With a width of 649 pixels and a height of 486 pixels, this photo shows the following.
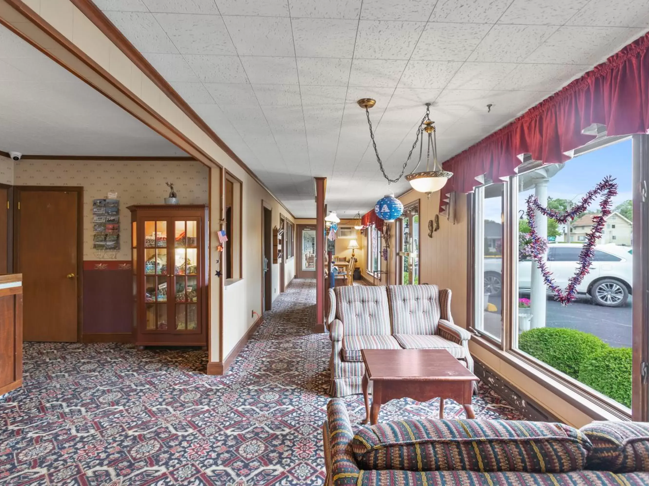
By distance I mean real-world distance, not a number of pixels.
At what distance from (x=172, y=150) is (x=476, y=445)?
4.33 metres

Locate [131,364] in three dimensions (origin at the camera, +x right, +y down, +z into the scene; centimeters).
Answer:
(-218, 137, 392)

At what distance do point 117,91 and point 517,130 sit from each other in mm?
2876

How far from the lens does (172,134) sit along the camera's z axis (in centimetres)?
271

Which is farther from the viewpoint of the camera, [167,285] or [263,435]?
[167,285]

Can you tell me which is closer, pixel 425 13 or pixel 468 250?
pixel 425 13

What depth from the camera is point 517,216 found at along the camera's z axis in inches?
125

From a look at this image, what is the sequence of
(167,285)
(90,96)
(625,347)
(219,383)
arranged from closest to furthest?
1. (625,347)
2. (90,96)
3. (219,383)
4. (167,285)

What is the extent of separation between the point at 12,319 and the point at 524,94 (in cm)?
458

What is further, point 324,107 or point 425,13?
point 324,107

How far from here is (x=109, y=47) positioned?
5.87 ft

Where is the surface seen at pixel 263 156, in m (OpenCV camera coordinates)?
(-0.76, -1.07, 4.26)

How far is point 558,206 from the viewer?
2613 mm

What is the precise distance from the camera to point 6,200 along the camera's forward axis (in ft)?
14.5

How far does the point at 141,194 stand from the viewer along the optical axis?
4628mm

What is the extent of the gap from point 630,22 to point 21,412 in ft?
15.6

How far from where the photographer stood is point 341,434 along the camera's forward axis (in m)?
1.03

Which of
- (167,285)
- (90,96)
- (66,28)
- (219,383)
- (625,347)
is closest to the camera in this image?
(66,28)

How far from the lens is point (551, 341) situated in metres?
2.73

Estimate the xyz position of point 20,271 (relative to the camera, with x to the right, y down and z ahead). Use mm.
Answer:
(-3957, 365, 4536)

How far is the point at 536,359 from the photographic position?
2876mm

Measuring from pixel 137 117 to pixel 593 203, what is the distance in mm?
3127

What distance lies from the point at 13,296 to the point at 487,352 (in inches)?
177
